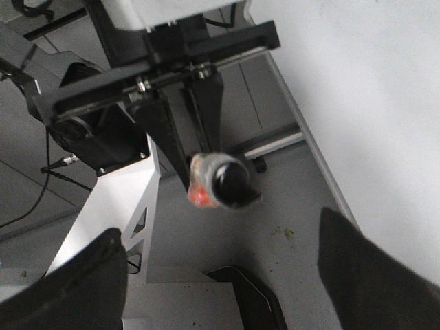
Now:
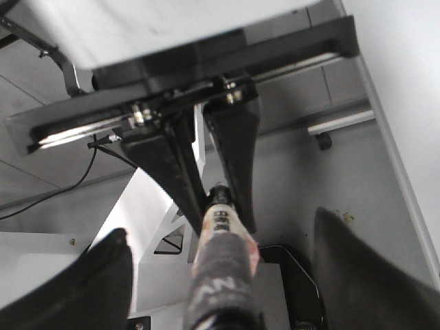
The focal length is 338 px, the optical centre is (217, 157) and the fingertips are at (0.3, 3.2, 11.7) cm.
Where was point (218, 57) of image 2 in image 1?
[195, 44]
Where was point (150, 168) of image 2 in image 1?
[150, 126]
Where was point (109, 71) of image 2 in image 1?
[121, 53]
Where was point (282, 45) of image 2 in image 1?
[233, 37]
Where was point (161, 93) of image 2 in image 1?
[156, 70]
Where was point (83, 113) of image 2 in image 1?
[98, 88]
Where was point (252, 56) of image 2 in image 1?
[215, 44]
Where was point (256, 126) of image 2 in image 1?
[221, 95]
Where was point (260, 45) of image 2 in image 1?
[219, 37]
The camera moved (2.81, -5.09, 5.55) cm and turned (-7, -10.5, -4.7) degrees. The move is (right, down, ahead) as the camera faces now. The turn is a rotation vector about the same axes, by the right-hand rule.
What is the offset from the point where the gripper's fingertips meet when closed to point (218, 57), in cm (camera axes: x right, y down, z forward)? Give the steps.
Match in image 1: (195, 44)
Lens distortion: small
With the camera's turn undone = (195, 44) rotated by (7, 10.5, 4.7) degrees = (269, -4)
Shift in y = -4 - 57 = -61 px
Pixels from centre = -4 - 157 = -161 px
Depth = (focal length * move down - pixels from centre * move ahead) / shift = (338 * (-5.09) - (-161) * 5.55) / (-61) = (-1720.42 - (-893.55)) / (-61) = -826.87 / (-61) = 13.6 cm
Right of the camera = (x - centre x) * depth / focal length = (218 - 217) * 13.6 / 338 = 0.0 cm
Down from the camera = (y - centre y) * depth / focal length = (57 - 157) * 13.6 / 338 = -4.0 cm
From the fingertips = (right, down, depth) - fingertips = (0.0, -4.0, 13.6) - (0.3, 3.2, 11.7) = (-0.3, -7.2, 1.9) cm
Would the fingertips close on that exact spot? no
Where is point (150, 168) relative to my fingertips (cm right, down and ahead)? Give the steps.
Match in image 1: (150, 126)
Lens distortion: small
With the camera's turn undone = (150, 126) rotated by (7, 10.5, 4.7) degrees = (217, 82)
Shift in y = 82 - 168 = -86 px
Pixels from centre = 82 - 157 = -75 px
Depth = (focal length * move down - pixels from centre * move ahead) / shift = (338 * (-5.09) - (-75) * 5.55) / (-86) = (-1720.42 - (-416.25)) / (-86) = -1304.17 / (-86) = 15.2 cm
Right of the camera = (x - centre x) * depth / focal length = (150 - 217) * 15.2 / 338 = -3.0 cm
Down from the camera = (y - centre y) * depth / focal length = (168 - 157) * 15.2 / 338 = 0.5 cm
From the fingertips = (right, down, depth) - fingertips = (-3.0, 0.5, 15.2) - (0.3, 3.2, 11.7) = (-3.3, -2.7, 3.5) cm
Would the fingertips close on that exact spot? no
